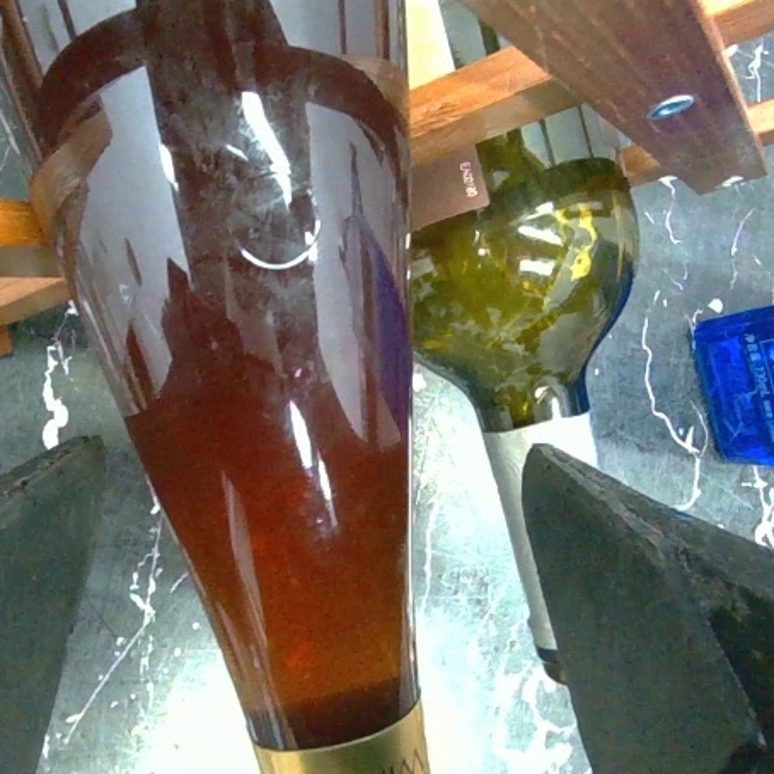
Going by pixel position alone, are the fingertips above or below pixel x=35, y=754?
The fingertips appear above pixel x=35, y=754 in the picture.

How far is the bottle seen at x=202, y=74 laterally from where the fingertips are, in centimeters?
From here, 1.4 cm left.

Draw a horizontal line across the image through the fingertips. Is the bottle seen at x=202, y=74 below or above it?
The bottle seen at x=202, y=74 appears above the fingertips in the image.

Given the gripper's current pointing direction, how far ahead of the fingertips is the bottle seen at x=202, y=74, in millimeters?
15 mm more.

